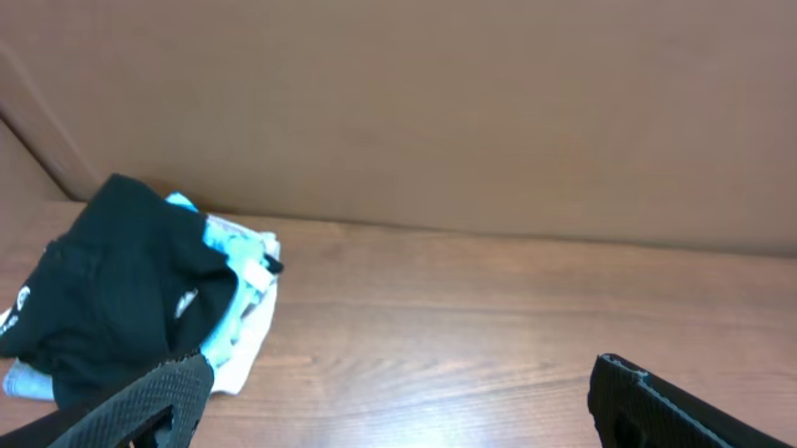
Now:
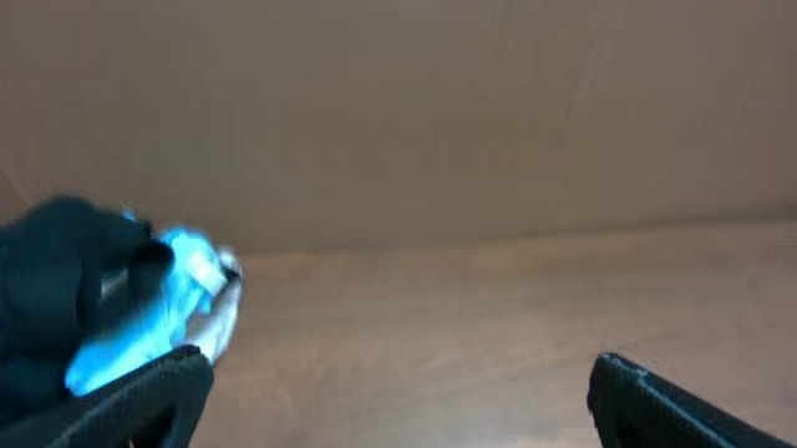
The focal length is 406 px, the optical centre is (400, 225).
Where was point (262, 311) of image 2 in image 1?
[298, 290]
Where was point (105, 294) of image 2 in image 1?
[179, 311]
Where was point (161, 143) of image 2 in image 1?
[212, 126]
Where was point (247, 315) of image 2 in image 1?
[285, 293]
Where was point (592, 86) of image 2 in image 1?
[656, 138]
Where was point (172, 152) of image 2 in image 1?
[222, 134]
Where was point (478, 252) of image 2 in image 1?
[496, 249]
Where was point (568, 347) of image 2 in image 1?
[553, 371]
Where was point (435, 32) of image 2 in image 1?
[516, 73]
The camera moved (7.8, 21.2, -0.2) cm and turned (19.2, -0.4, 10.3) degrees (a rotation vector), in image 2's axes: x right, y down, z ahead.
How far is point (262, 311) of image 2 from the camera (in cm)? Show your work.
In image 1: (298, 290)
Lens distortion: small
With the camera's turn undone = (298, 290) rotated by (-19.2, 0.4, -10.3) degrees = (316, 463)
Disparity in y = 463 - 311 = 152 px
Pixels from centre = 463 - 225 = 238 px
Depth = (focal length × move down - pixels from centre × move ahead) / disparity = (406 × 21.2 - 238 × (-0.2)) / 152 = (8607.2 - (-47.6)) / 152 = 8654.8 / 152 = 56.9 cm
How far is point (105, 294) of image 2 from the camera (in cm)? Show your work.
In image 1: (179, 311)
Lens distortion: small
With the camera's turn undone = (179, 311) rotated by (-19.2, 0.4, -10.3) degrees = (182, 516)
Disparity in y = 516 - 294 = 222 px
Pixels from centre = 516 - 225 = 291 px
Depth = (focal length × move down - pixels from centre × move ahead) / disparity = (406 × 21.2 - 291 × (-0.2)) / 222 = (8607.2 - (-58.2)) / 222 = 8665.4 / 222 = 39.0 cm
